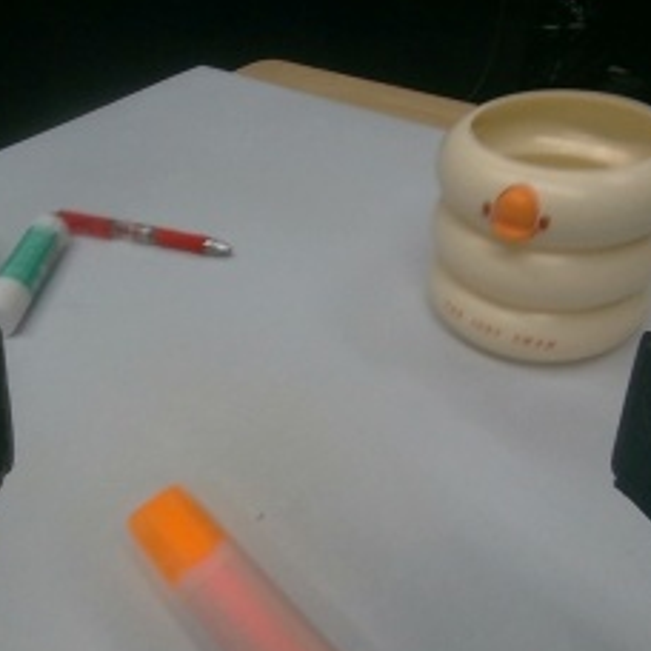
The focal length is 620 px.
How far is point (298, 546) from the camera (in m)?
0.240
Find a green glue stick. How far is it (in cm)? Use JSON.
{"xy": [9, 292], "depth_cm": 35.2}
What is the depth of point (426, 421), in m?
0.279
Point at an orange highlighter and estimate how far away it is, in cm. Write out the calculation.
Position in the image: (238, 606)
Opposite edges: (198, 619), (254, 567)
Apparent size = sqrt((254 - 198)^2 + (619 - 567)^2) = 76 px
Real size ≈ 2.6 cm
Distance from the camera = focal length * real size / apparent size = 620 * 2.6 / 76 = 21.2 cm
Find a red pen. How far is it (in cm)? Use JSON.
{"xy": [87, 224], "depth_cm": 43.0}
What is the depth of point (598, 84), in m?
1.921
